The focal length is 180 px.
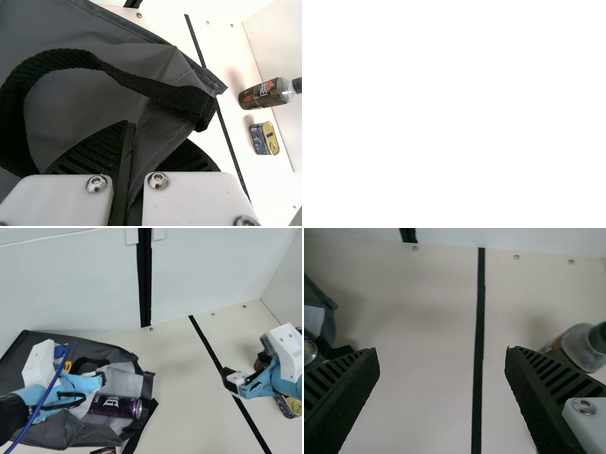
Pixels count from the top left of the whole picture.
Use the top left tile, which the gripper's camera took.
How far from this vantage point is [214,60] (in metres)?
0.55

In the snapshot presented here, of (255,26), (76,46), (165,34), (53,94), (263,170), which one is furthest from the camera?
(255,26)

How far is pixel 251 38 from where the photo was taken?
2.241 ft

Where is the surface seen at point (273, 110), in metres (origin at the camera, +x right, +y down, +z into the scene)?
(0.444, 0.003, 0.659)

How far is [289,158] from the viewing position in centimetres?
64.3

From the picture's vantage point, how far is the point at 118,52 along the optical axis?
0.32m

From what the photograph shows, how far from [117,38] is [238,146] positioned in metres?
0.43

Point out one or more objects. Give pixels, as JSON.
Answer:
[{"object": "black handle", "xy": [141, 85]}]

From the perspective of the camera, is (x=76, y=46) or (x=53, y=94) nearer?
(x=53, y=94)

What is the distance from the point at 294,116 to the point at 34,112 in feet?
2.42

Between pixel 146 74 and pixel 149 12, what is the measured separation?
21.8cm

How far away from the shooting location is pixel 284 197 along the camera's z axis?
0.58 meters

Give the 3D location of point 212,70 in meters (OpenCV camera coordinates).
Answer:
(0.180, -0.117, 0.536)

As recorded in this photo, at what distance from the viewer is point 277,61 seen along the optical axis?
0.63m

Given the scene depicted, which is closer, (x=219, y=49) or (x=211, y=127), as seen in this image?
(x=211, y=127)

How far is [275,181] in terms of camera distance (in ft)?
1.88

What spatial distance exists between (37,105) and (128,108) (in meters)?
0.13

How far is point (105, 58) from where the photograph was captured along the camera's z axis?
30.7 centimetres
